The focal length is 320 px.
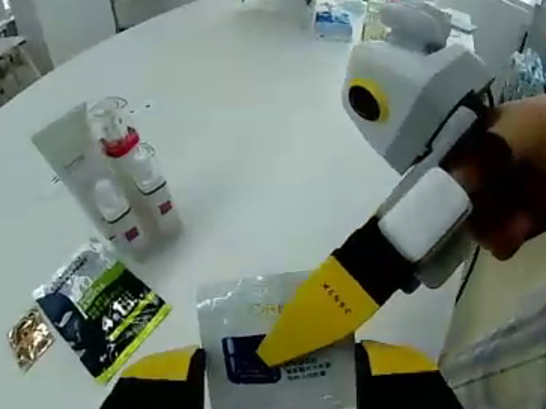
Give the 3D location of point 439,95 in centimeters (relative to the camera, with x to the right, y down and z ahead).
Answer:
(7.4, -4.9, 12.2)

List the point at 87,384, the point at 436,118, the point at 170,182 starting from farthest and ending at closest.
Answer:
the point at 170,182
the point at 87,384
the point at 436,118

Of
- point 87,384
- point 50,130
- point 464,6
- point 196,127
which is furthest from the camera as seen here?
point 464,6

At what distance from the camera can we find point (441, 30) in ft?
0.416

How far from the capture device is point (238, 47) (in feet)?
2.426

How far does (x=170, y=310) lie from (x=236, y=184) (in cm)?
18.8

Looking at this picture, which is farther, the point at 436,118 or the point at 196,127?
the point at 196,127

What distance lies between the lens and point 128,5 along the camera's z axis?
258.3 centimetres

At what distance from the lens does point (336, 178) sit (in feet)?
1.385

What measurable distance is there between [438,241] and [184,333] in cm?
26.4

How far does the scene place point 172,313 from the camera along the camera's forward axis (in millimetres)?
302

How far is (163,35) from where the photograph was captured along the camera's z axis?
2.833 feet

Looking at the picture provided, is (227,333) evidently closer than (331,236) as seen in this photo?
Yes

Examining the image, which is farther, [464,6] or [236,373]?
[464,6]

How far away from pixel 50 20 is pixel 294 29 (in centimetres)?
212.6

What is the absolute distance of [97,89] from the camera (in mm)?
637

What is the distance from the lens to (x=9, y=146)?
520 mm

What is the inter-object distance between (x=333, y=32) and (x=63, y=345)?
875 millimetres

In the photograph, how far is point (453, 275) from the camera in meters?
0.318

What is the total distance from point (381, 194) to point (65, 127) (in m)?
0.371

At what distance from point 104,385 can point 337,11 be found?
0.973 m

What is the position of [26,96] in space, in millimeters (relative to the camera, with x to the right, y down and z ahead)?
(-721, -313, 680)

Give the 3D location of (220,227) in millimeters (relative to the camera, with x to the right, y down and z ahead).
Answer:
(-62, 28, 373)
